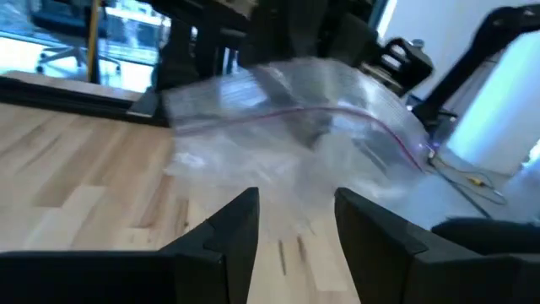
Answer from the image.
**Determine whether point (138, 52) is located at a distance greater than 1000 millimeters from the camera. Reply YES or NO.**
YES

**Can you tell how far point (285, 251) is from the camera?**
408 millimeters

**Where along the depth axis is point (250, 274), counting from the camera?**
84 millimeters

